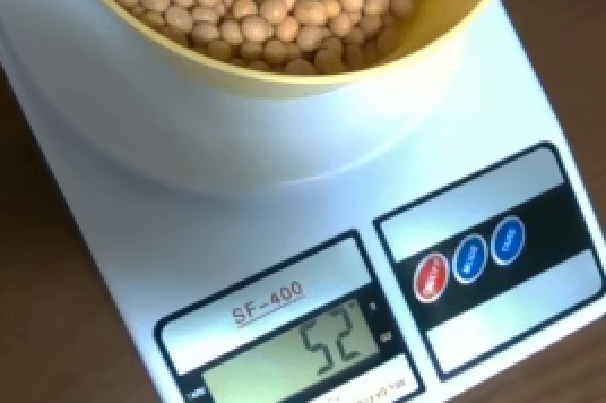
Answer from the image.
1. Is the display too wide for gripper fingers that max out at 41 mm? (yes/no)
No
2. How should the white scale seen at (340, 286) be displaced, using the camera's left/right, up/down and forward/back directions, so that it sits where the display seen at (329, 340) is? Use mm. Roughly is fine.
Left: 3 mm, down: 17 mm, forward: 0 mm
